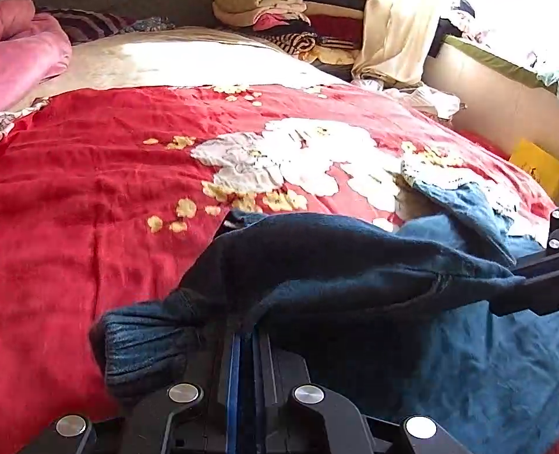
**Question:** camera to the point at (164, 105) longer than camera to the point at (485, 115)? (Y/N)
**Answer:** N

**Question:** How far away does the point at (318, 22) sit from the point where this was shot, in inches? Roughly is fine.
**Answer:** 66 inches

**Question:** Quick one: depth of the point at (145, 169), in inches? Roughly is fine.
**Answer:** 13 inches

**Question:** Measured from the camera, is the point at (396, 364) farther than the point at (526, 181)? (Y/N)
**Answer:** N

**Question:** From the camera, how far is the point at (0, 178), in inches? Roughly is fine.
**Answer:** 12 inches

